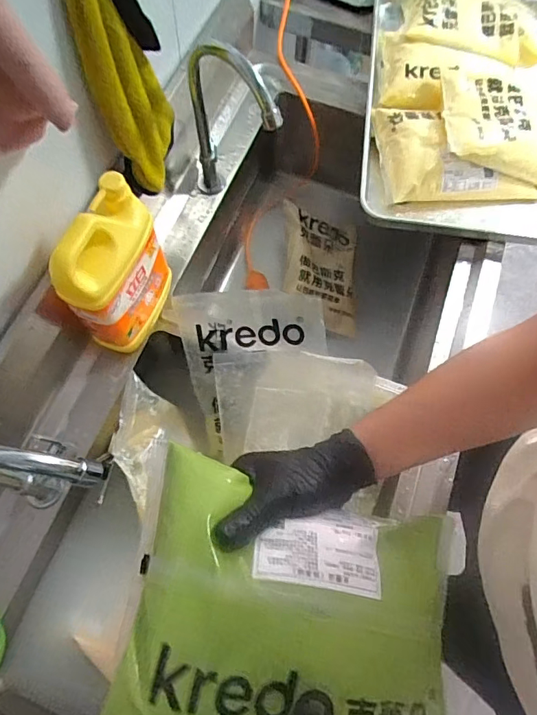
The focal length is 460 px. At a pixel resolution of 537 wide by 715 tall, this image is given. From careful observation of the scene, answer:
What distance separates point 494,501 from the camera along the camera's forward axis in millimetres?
542

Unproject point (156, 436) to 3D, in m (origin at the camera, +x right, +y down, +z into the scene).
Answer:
(-0.171, 0.121, 0.711)

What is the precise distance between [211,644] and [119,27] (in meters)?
0.593

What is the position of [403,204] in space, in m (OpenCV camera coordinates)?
(0.222, -0.252, 0.764)

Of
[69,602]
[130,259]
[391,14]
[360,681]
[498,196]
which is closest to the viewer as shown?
[360,681]

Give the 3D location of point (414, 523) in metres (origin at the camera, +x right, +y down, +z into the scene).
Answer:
(0.130, 0.148, 0.413)

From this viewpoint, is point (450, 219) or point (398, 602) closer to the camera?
point (398, 602)

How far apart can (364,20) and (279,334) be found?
0.741 metres

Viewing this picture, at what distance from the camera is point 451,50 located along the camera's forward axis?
2.690 feet

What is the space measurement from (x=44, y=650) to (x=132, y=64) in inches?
28.57

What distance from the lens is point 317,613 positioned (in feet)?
1.054

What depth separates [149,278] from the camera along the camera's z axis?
0.607m

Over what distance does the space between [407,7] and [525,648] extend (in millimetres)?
1062

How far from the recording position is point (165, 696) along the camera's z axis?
0.291 m

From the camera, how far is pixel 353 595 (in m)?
0.337

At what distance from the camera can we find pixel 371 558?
0.357 meters

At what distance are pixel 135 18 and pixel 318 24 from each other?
1.960ft

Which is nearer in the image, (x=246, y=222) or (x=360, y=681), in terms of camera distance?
(x=360, y=681)

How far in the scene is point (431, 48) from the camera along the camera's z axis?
0.816m

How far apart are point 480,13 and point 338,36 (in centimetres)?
28.4

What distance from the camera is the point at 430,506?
0.612m

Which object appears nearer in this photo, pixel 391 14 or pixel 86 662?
pixel 86 662

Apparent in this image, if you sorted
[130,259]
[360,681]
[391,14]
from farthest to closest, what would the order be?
[391,14], [130,259], [360,681]
